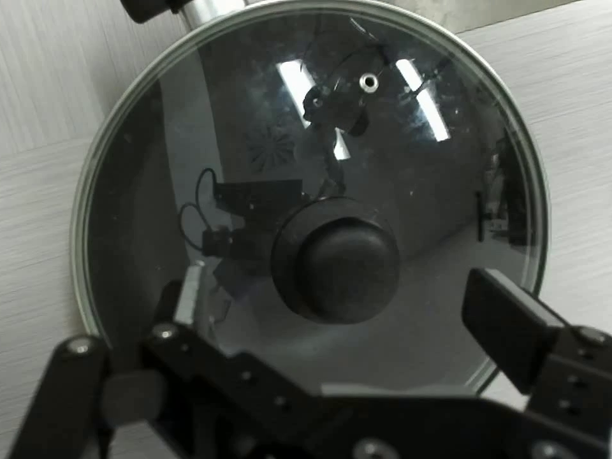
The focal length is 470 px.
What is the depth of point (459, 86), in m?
0.23
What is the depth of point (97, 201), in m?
0.24
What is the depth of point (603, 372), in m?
0.10
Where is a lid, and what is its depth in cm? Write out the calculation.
Location: (312, 160)
Edges: (85, 167), (545, 218)
Size in pixels = √((545 − 85)² + (218 − 167)²) = 463 px
Actual size ≈ 24.0 cm
Depth = focal length × actual size ÷ size in pixels = 470 × 24.0 ÷ 463 = 24.4 cm
